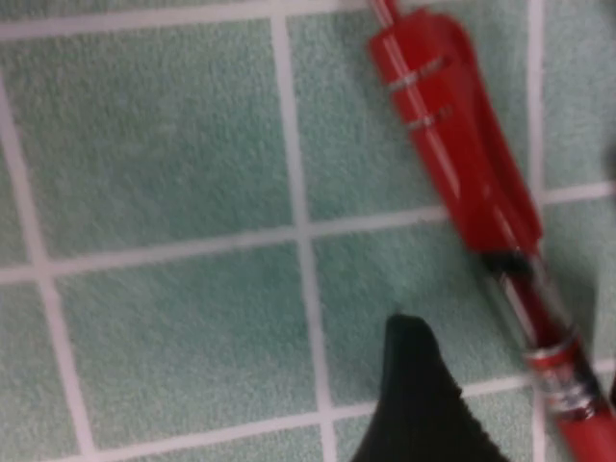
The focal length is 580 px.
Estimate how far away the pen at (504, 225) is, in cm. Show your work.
Real size: about 1.3 cm
Opposite edges: (465, 243), (536, 211)
Apparent size = sqrt((536 - 465)^2 + (243 - 211)^2) = 78 px
Depth = focal length * real size / apparent size = 580 * 1.3 / 78 = 9.7 cm
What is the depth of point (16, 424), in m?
0.113
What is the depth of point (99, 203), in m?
0.105
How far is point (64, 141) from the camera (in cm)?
10.2
